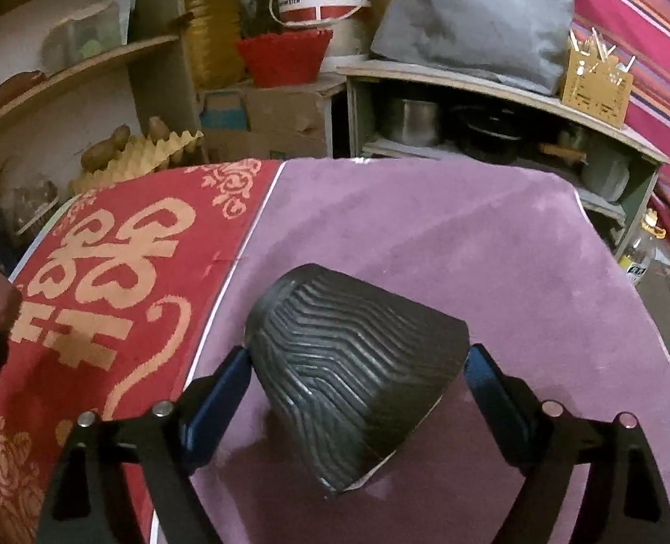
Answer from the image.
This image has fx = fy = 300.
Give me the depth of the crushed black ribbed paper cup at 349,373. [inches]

3.9 inches

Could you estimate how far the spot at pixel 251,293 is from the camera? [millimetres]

185 millimetres

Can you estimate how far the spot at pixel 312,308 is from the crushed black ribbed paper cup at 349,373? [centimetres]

2.9 centimetres

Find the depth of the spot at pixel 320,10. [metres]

0.559 metres

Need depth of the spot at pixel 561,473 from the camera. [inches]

1.6 inches

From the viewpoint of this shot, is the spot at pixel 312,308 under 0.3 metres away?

Yes

